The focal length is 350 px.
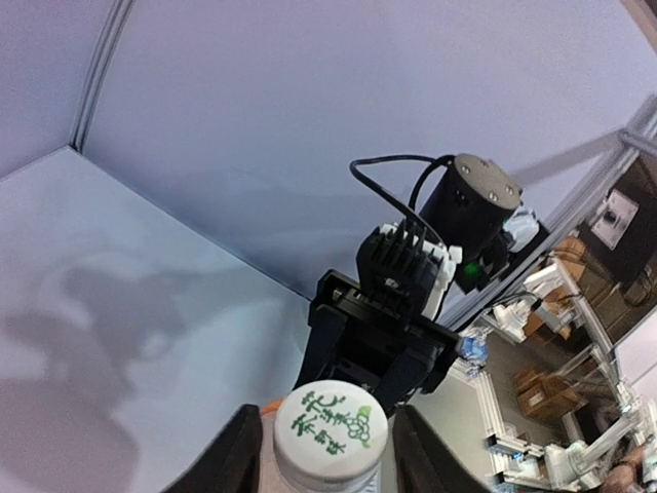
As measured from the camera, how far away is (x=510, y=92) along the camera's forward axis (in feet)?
1.812

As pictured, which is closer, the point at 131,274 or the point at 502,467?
the point at 131,274

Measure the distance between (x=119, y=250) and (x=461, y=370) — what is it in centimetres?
90.1

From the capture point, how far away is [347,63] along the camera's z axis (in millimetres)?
566

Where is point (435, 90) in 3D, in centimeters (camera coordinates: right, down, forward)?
(19.8, -27.1, 57.2)

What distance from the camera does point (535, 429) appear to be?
92.22 inches

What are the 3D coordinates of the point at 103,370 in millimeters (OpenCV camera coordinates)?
(-298, 174, 381)

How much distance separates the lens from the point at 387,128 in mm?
616

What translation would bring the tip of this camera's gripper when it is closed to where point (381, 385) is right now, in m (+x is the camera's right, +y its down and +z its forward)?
(0.031, 0.029, 0.090)

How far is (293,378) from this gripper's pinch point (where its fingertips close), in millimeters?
518

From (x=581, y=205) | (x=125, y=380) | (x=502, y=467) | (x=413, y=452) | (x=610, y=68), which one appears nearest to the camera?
(x=413, y=452)

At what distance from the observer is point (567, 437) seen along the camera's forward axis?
7.770ft

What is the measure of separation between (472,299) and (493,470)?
0.433 metres

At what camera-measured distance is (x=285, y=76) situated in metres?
0.586

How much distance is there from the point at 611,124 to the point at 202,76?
33.27 inches

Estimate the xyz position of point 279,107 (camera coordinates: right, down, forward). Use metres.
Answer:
(-0.086, -0.248, 0.615)

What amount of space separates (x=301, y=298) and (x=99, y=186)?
1.631ft

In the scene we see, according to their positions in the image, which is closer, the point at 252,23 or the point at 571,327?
the point at 252,23

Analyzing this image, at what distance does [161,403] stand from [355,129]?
55.2cm

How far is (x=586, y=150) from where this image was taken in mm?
576

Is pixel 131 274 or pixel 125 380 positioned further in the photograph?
pixel 131 274

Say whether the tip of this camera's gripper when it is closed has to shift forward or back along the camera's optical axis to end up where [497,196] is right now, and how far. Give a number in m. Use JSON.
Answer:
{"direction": "forward", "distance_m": 0.118}

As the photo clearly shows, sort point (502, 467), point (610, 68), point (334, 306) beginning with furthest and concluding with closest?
point (502, 467), point (610, 68), point (334, 306)

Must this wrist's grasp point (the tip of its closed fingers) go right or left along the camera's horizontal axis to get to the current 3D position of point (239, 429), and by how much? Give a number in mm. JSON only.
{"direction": "left", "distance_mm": 22}

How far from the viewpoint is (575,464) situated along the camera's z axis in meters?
0.683

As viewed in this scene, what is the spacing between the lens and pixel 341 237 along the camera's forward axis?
734 millimetres

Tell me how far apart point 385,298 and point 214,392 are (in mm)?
394
